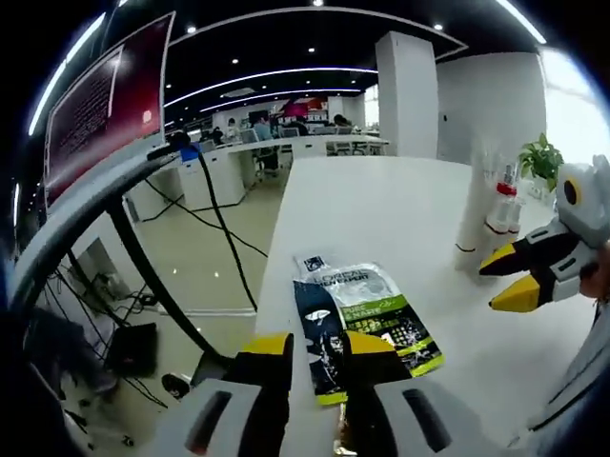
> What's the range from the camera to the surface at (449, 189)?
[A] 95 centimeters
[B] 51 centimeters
B
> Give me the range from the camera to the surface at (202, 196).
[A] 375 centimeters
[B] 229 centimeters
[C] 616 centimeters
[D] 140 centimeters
B
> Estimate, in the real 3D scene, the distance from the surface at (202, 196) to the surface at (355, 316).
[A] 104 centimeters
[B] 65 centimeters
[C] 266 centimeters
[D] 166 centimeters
C
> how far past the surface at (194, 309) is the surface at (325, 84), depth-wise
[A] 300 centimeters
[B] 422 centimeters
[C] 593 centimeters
A
